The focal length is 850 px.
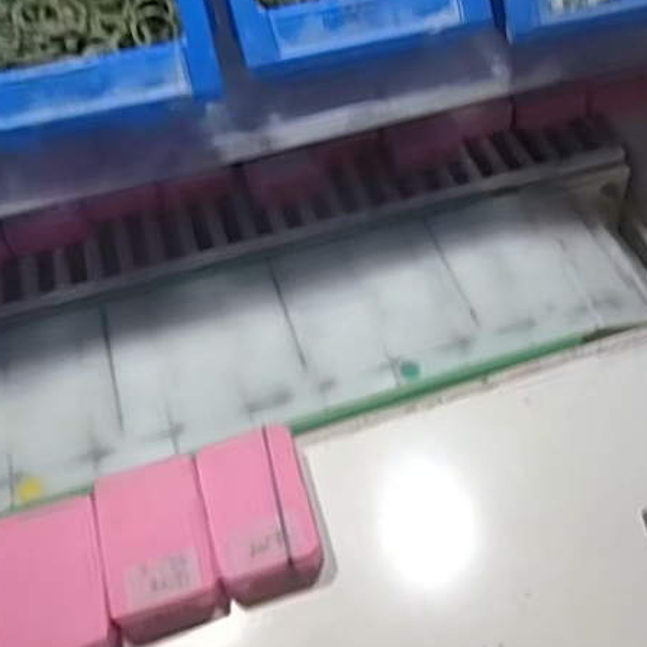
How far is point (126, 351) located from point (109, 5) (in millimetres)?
176

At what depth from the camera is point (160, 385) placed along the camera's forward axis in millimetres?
454

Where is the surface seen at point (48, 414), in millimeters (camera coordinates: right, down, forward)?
(-136, 45, 448)

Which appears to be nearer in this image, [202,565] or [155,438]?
[202,565]

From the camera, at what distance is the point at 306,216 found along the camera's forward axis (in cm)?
53.1

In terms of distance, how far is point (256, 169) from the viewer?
53.1 cm

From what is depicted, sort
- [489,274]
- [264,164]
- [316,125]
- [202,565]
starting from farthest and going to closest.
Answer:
[264,164]
[489,274]
[316,125]
[202,565]

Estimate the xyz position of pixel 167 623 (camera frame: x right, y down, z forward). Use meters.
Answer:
(-0.065, 0.127, 0.375)

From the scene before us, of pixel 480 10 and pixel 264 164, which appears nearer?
pixel 480 10

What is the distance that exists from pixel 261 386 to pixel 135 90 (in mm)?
156

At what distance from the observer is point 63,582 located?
38.2 centimetres

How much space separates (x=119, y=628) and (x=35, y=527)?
0.06 meters

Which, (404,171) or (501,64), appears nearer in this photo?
(501,64)

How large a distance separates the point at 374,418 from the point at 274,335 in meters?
0.07

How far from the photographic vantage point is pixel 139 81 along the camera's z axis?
1.279 ft

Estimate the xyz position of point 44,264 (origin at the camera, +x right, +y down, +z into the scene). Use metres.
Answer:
(-0.162, -0.035, 0.526)

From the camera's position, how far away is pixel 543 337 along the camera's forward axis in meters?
0.45

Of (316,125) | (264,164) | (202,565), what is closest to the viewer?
(202,565)

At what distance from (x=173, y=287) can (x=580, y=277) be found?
0.766ft

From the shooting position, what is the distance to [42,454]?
1.416 ft

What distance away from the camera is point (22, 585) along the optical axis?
38.4 cm

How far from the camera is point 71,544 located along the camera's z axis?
1.288 ft

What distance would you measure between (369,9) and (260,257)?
0.534 feet
